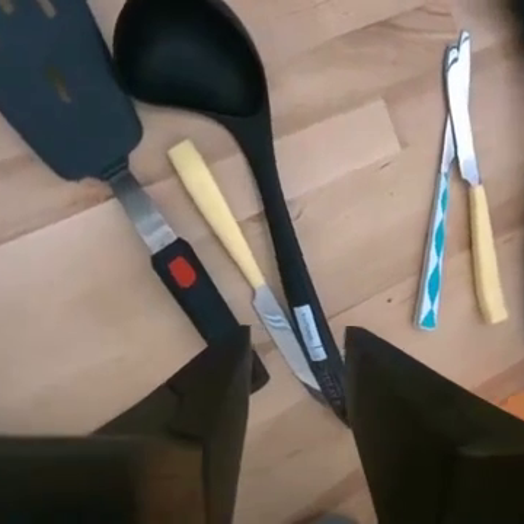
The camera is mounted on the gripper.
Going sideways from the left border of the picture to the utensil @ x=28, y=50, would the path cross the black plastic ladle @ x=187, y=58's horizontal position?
no

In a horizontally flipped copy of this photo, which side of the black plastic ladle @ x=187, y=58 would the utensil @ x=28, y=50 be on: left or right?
right

